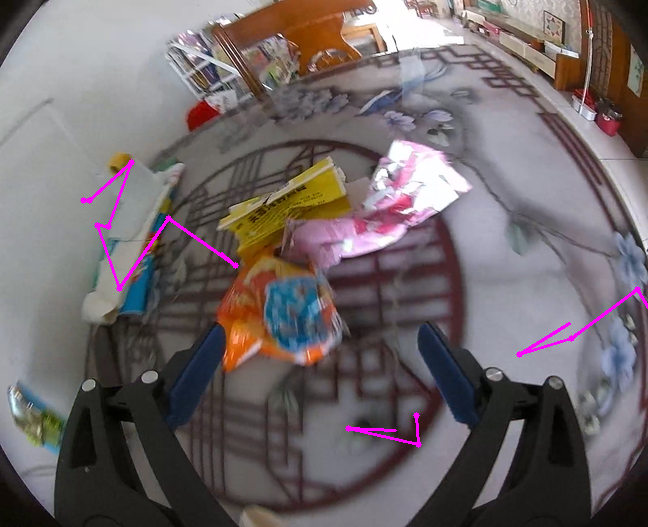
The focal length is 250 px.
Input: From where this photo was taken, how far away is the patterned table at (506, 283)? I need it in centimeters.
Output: 14.0 cm
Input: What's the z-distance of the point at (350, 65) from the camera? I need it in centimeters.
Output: 38.0 cm
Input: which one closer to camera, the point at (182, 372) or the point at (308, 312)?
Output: the point at (182, 372)
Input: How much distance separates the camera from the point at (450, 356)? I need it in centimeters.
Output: 8.0 cm
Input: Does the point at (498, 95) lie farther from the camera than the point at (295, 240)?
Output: yep
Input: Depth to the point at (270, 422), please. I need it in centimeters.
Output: 15.7 cm
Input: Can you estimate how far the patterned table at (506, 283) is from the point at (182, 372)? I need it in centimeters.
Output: 19.4 cm
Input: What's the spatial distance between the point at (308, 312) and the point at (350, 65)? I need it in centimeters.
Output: 47.4 cm
